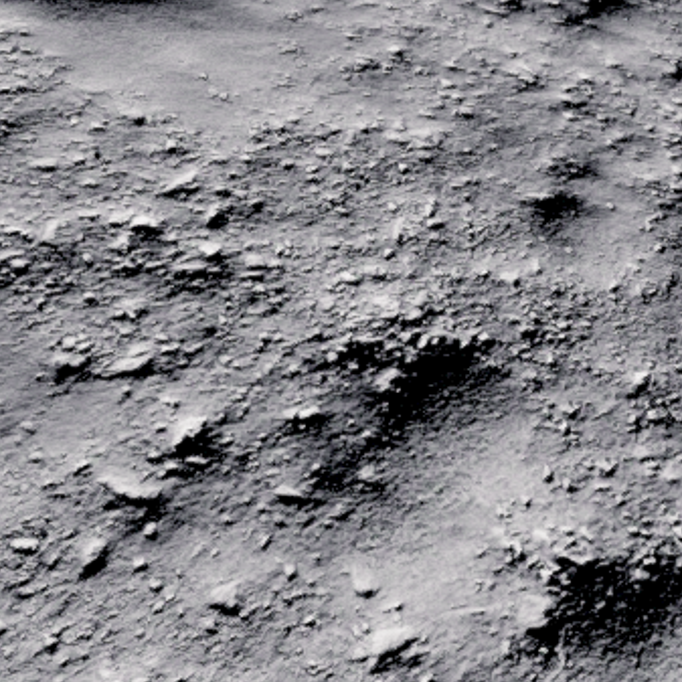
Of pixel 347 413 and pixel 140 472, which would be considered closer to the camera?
pixel 140 472

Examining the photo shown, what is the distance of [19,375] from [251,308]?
0.80m

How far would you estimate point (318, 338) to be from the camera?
256cm

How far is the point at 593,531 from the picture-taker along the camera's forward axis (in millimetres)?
2076

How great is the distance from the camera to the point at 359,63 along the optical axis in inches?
156

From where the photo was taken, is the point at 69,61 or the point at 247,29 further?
the point at 247,29

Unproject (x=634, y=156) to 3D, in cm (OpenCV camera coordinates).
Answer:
(171, -106, 364)

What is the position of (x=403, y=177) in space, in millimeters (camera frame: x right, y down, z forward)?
(335, -791, 3286)

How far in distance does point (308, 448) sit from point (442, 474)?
47 cm

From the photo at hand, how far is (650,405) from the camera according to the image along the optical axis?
96.7 inches

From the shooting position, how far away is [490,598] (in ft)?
6.27

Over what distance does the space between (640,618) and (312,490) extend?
45.2 inches

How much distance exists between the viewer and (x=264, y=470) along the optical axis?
2.18 m

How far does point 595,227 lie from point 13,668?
2.92 metres

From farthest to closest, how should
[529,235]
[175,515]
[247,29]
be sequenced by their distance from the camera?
[247,29], [529,235], [175,515]

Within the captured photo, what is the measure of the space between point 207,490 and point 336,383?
0.60m

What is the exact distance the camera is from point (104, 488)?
211 centimetres

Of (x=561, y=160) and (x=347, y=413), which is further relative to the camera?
(x=561, y=160)

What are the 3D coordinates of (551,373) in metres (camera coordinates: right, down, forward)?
(0.86, 0.14, 2.53)

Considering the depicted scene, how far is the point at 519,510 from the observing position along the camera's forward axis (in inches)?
83.2

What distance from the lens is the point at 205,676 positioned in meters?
1.75

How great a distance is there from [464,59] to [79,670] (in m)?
3.80

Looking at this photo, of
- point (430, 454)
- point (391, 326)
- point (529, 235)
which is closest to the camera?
point (430, 454)
